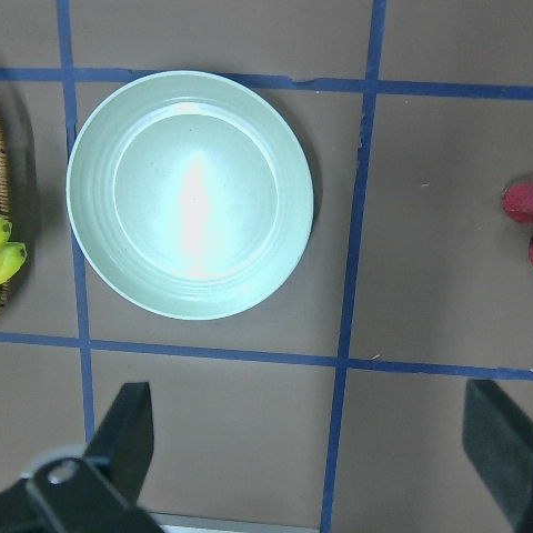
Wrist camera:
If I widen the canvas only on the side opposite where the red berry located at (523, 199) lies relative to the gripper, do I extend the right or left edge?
left
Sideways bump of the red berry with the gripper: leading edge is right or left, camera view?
right
